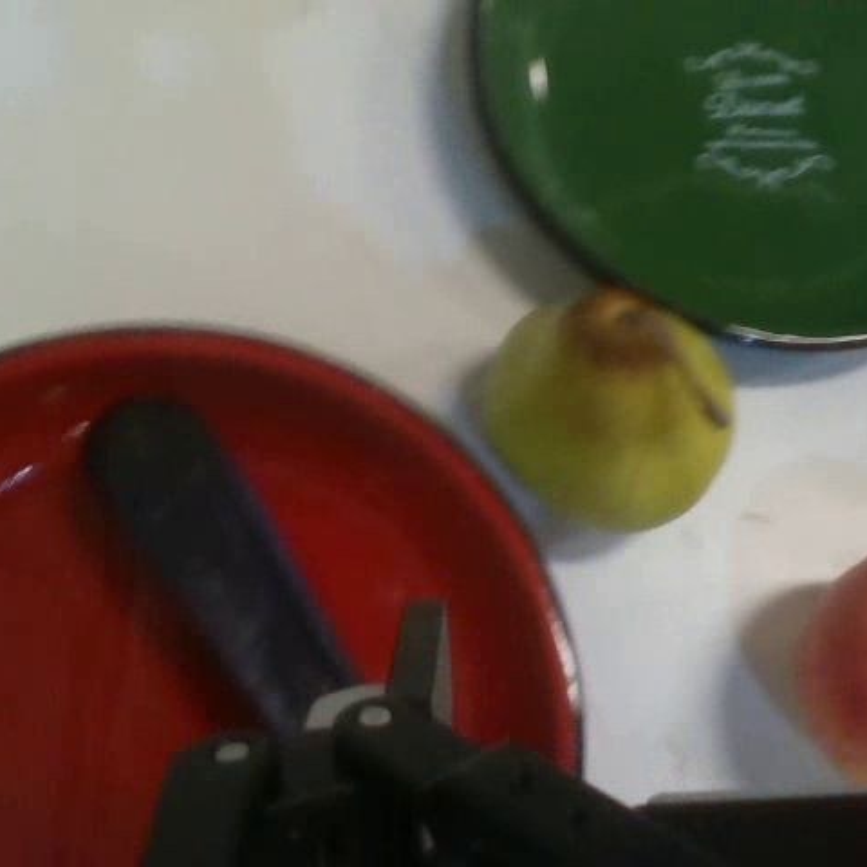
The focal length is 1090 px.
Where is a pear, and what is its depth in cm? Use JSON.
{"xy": [607, 401], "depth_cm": 30.1}
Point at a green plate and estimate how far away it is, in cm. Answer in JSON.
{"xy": [811, 172], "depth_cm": 42.4}
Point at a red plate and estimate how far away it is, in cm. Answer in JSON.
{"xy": [56, 681], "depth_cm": 32.9}
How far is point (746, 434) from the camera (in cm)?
39.0
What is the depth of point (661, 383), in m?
0.299
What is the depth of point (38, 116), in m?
0.387
